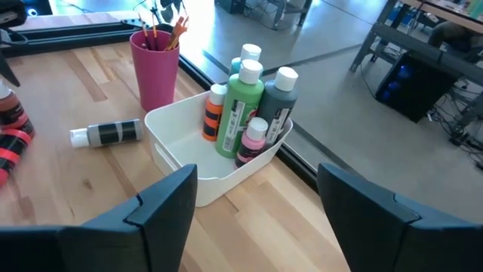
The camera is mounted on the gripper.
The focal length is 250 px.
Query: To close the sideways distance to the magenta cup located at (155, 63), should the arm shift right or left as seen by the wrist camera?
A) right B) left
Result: B)
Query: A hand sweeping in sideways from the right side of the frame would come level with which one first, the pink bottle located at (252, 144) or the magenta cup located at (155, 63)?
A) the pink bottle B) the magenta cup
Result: A)
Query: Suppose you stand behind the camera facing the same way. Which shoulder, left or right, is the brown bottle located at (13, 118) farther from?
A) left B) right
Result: B)
